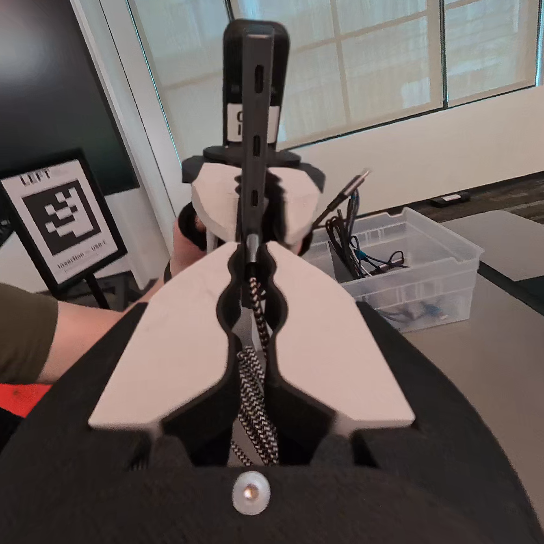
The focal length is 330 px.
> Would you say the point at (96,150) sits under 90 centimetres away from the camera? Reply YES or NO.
NO
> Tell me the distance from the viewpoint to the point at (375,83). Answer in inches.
105.1 inches
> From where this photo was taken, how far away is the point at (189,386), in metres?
0.071 metres
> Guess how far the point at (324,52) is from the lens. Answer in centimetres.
256.1 centimetres
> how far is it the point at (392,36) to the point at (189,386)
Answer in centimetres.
322.6 centimetres
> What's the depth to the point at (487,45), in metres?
2.604 metres
